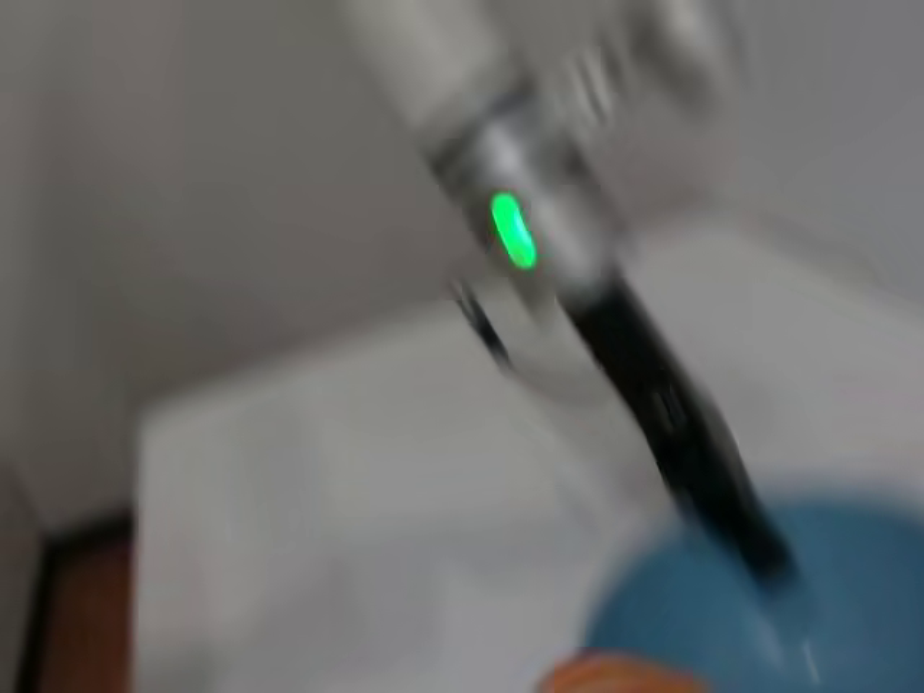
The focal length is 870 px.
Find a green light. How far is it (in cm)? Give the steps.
Pixel: (508, 233)
Opposite edges: (497, 192), (527, 269)
Apparent span = √((527 − 497)² + (269 − 192)²) = 83 px
Actual span ≈ 3.3 cm
Depth = focal length × actual span / apparent span = 870 × 3.3 / 83 = 34.6 cm
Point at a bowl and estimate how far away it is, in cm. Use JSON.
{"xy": [693, 622], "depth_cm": 43.6}
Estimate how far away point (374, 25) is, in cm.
33.9
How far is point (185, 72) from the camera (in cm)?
109.9
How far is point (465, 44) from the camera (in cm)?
33.5
